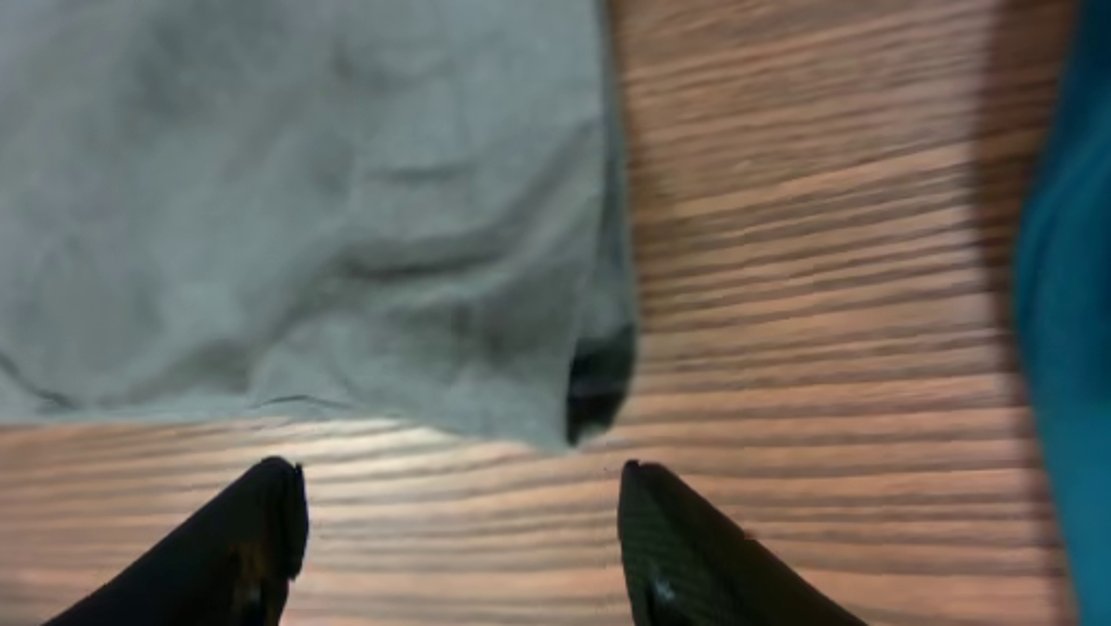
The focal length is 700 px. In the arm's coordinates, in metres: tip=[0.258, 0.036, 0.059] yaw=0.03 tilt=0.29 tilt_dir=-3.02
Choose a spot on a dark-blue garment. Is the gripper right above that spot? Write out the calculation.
Dark-blue garment: at (1088, 238)
Where the gripper would land: (552, 260)
Gap right in the picture ≈ 0.094 m
Gap up in the picture ≈ 0.019 m
Picture right, in the arm's axes = (cos(yaw), sin(yaw)) = (cos(0.03), sin(0.03)) = (1.000, 0.030)
Picture up, in the arm's axes = (-sin(yaw), cos(yaw)) = (-0.030, 1.000)
Move = gap right · picture right + gap up · picture up = 0.094 · (1.000, 0.030) + 0.019 · (-0.030, 1.000) = (0.093, 0.022) m
New position = tip + move = (0.258, 0.036) + (0.093, 0.022) = (0.351, 0.058) m
Length of the move = √(0.093² + 0.022²) = 0.096 m
Lined up (within 0.02 m)? 0.096 ≥ 0.02, so no
